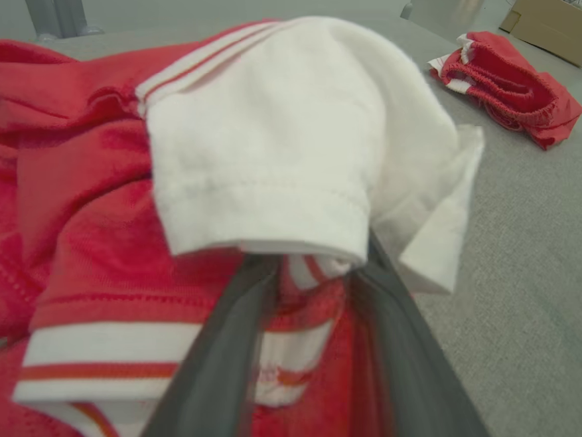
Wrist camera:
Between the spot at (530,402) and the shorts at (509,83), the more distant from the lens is the shorts at (509,83).
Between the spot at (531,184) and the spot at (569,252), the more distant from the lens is the spot at (531,184).
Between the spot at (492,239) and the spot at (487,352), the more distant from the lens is the spot at (492,239).
